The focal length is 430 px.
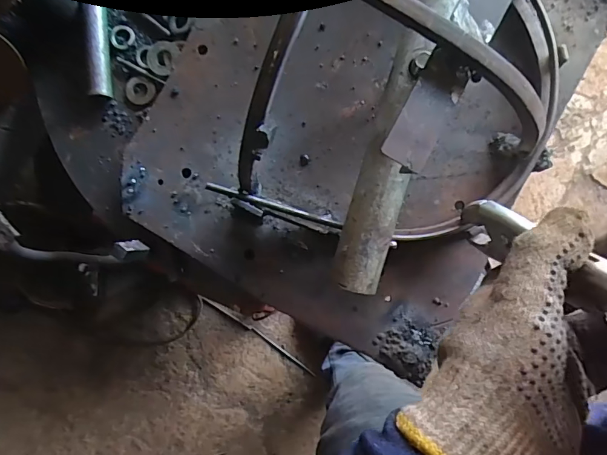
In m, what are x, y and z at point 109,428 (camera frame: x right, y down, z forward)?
(-0.510, 0.529, 1.130)

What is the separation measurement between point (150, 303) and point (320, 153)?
0.96m

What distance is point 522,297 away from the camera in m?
0.20

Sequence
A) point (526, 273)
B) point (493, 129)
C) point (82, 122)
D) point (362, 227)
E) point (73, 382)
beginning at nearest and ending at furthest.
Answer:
point (526, 273)
point (362, 227)
point (493, 129)
point (82, 122)
point (73, 382)

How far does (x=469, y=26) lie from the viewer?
229 mm

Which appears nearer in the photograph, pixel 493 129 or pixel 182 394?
pixel 493 129

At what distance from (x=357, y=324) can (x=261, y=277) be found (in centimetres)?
7.9

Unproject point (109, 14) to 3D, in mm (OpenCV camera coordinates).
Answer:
(-159, -175, 353)

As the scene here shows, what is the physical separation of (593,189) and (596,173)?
0.148 feet

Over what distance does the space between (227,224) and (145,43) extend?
16.8 cm

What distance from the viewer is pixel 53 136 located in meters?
0.35

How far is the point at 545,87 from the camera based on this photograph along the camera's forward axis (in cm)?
30.9

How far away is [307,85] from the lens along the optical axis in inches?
12.98

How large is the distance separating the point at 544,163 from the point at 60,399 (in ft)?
4.05

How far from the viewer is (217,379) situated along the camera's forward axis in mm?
1147

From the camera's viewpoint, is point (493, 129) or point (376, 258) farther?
point (493, 129)

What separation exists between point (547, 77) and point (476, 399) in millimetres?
237

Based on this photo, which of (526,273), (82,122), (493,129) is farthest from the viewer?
(82,122)

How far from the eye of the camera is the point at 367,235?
0.27 meters

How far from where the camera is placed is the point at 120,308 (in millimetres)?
1144

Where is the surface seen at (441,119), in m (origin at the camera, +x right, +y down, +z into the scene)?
(0.074, -0.058, 0.230)

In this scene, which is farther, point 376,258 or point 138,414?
point 138,414

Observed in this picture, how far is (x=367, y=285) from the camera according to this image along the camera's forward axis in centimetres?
27.2
